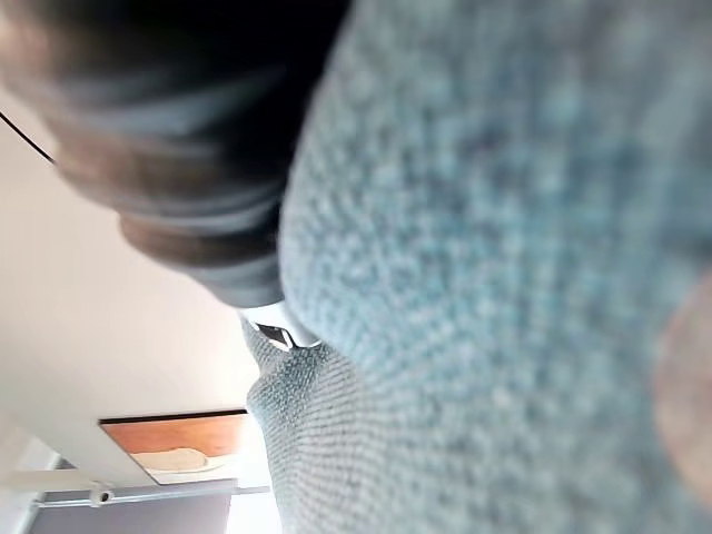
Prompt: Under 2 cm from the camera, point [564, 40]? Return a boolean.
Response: false

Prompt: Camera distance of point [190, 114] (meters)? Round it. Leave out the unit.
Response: 0.05

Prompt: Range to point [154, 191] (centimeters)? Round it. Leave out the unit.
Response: 5

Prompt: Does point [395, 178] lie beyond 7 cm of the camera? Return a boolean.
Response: false

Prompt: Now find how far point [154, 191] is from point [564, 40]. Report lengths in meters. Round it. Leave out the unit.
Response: 0.06

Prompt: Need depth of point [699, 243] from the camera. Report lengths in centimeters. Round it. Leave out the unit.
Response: 3

